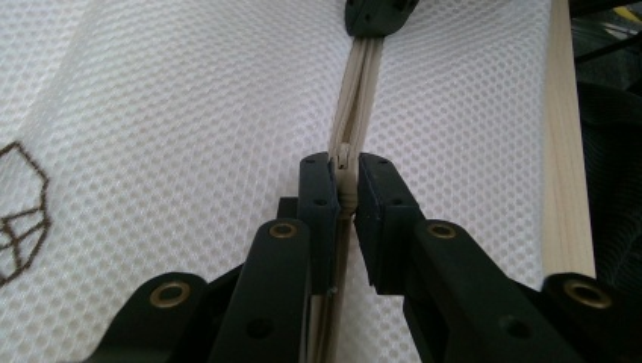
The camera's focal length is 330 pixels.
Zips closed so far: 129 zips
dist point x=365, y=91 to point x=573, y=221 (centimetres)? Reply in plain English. About 10.0 cm, straight-line.
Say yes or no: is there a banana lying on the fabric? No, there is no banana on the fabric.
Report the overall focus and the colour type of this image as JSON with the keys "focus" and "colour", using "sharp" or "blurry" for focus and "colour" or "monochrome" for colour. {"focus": "sharp", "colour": "colour"}
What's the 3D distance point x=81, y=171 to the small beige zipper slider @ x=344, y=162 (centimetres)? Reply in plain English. About 8.7 cm, straight-line.
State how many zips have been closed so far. 129 zips
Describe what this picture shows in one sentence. Black gripper fingers close around a small beige piece on a beige zipper-like strip running across white mesh fabric.
